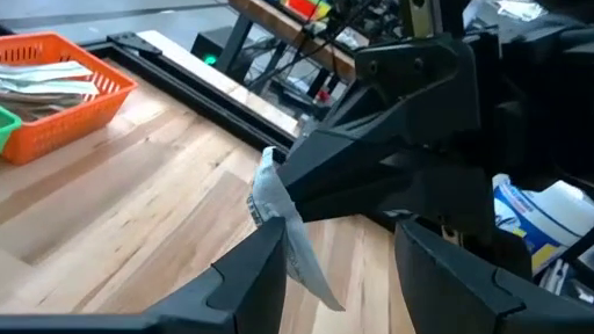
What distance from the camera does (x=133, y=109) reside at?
1.605 feet

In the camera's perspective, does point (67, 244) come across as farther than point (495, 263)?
Yes

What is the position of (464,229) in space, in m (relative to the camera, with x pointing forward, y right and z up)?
(0.141, 0.064, -0.024)

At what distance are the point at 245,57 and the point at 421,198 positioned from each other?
5.896 ft

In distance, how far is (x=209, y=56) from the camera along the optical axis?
74.20 inches

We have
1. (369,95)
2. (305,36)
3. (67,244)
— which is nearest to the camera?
(369,95)

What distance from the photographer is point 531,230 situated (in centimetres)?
42.0

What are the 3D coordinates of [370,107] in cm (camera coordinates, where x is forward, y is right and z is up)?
(15.0, 2.9, 2.4)

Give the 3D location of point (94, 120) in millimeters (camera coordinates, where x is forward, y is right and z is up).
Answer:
(398, -210, 49)

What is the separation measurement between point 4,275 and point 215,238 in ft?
0.564

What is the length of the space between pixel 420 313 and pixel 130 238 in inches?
12.10

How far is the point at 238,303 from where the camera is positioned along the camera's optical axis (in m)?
0.060

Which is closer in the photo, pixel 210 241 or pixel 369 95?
pixel 369 95

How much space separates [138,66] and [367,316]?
462 mm

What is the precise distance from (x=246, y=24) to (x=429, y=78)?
150.4cm

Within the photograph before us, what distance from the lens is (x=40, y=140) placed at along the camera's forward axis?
332 millimetres

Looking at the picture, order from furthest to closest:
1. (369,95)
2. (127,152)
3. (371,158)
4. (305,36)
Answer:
(305,36)
(127,152)
(369,95)
(371,158)

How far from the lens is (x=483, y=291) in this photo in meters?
0.063

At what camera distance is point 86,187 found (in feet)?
1.165

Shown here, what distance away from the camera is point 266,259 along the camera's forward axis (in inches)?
3.04

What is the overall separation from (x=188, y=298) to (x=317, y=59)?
1.513 m

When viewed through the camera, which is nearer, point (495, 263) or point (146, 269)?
point (495, 263)

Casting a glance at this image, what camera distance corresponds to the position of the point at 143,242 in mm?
339
